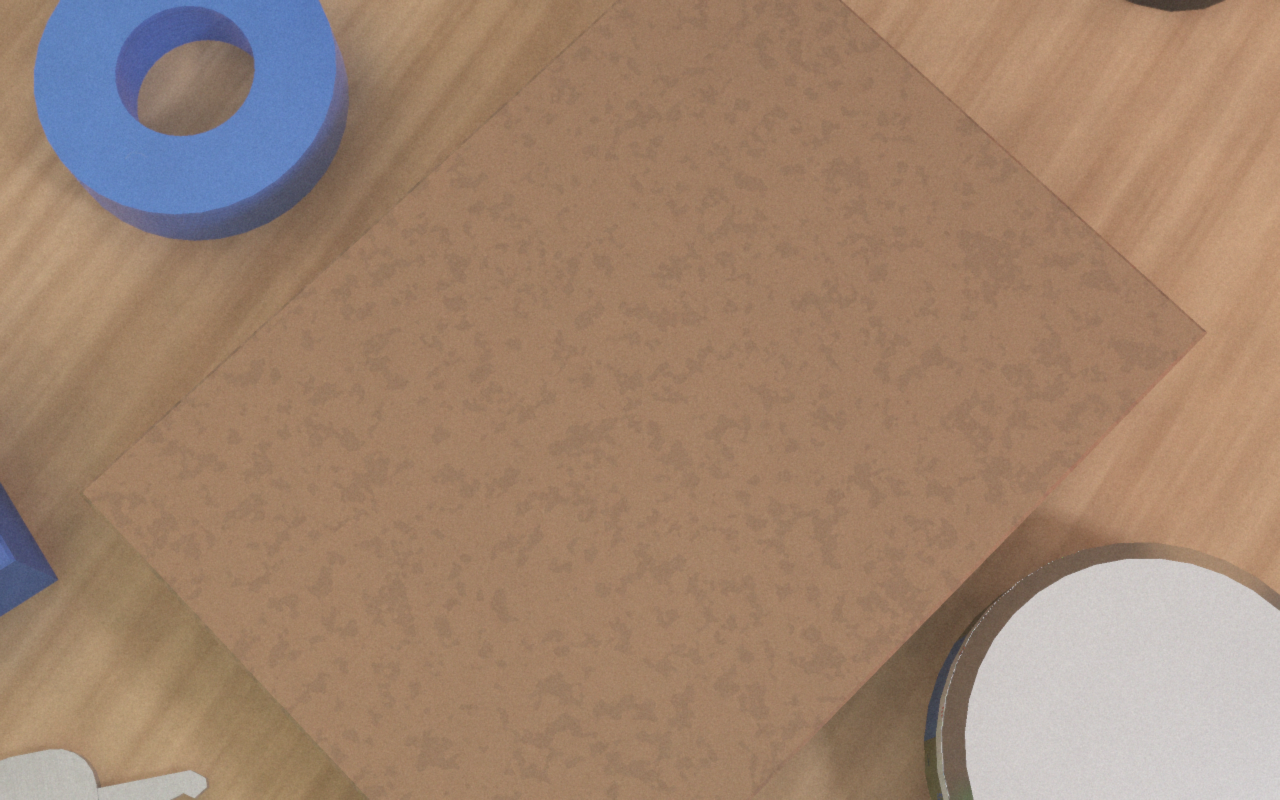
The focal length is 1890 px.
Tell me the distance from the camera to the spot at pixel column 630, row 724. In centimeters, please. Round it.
37 centimetres
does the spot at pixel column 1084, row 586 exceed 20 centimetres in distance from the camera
yes
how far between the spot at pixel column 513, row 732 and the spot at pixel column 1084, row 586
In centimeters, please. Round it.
12 centimetres
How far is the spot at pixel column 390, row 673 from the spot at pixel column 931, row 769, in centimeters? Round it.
12 centimetres
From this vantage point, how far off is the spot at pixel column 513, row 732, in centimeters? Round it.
37 centimetres
